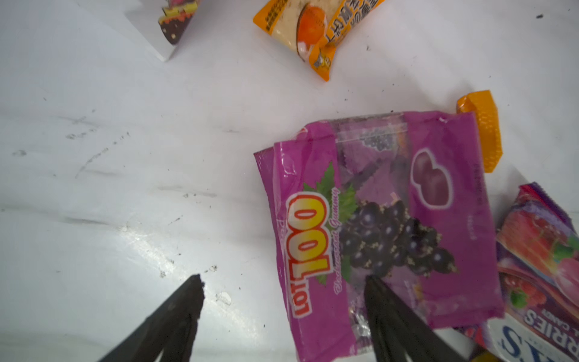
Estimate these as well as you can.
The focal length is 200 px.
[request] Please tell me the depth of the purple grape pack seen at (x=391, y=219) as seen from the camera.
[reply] Roughly 13.1 cm from the viewpoint.
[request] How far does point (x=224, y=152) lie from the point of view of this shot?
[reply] Estimated at 16.9 cm.
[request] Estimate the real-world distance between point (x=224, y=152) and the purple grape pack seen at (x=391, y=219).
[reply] Approximately 13.2 cm.
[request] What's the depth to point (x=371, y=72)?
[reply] Point (x=371, y=72) sits about 19.2 cm away.
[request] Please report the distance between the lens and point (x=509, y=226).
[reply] 19.0 cm from the camera.
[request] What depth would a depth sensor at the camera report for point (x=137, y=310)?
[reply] 15.6 cm or so.
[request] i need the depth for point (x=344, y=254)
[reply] Looks like 12.4 cm.
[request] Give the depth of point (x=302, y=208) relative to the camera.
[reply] Roughly 11.9 cm.
